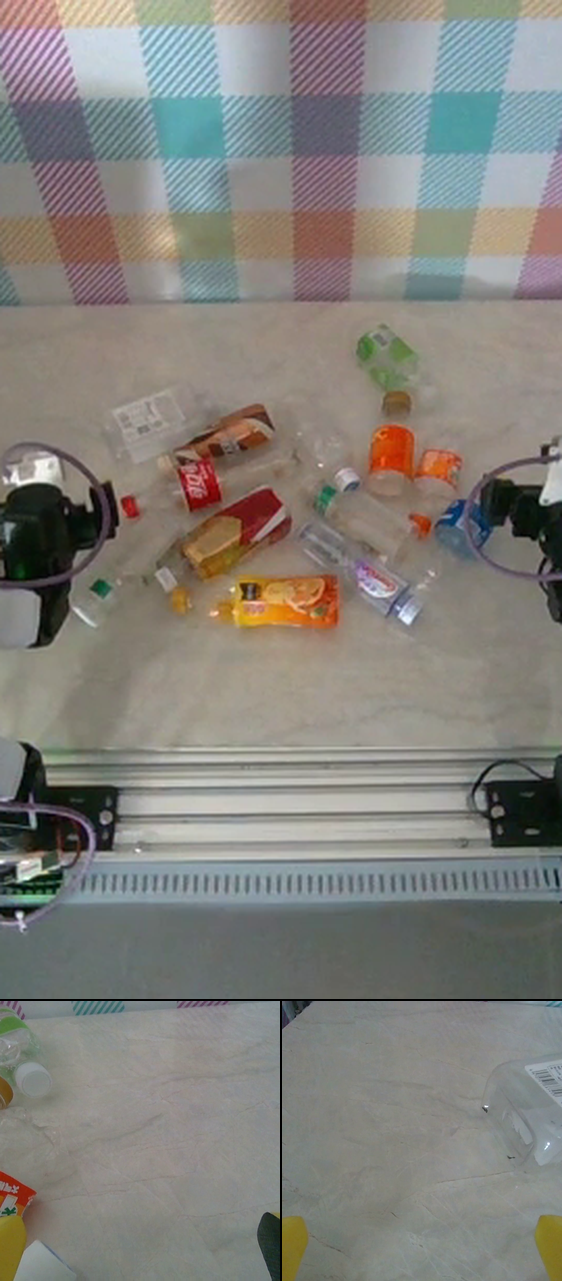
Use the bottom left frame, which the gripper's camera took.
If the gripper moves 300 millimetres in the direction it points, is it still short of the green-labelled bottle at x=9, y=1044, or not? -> No.
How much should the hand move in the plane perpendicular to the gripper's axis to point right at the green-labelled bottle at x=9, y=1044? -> Left 135 millimetres and up 53 millimetres.
